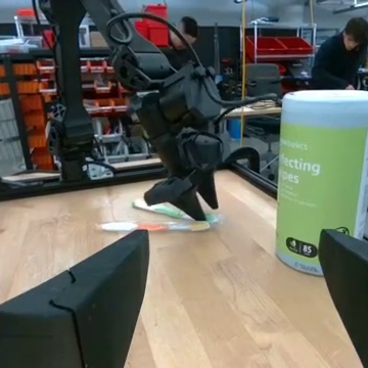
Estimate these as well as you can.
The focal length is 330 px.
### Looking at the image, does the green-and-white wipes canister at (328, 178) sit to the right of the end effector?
yes

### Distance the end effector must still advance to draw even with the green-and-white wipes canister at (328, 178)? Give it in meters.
around 0.243 m

